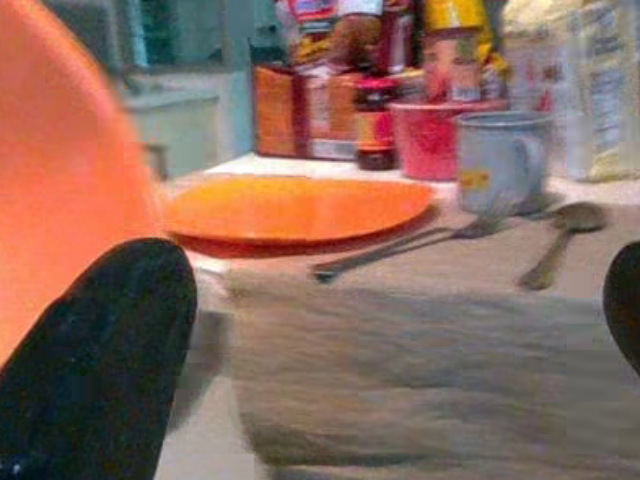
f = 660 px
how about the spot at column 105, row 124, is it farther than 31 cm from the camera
No

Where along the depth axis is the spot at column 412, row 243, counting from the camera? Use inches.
19 in

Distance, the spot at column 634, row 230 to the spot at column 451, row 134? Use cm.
24 cm

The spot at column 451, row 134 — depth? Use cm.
67 cm

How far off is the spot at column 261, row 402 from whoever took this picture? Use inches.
18 in

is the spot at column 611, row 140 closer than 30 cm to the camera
No

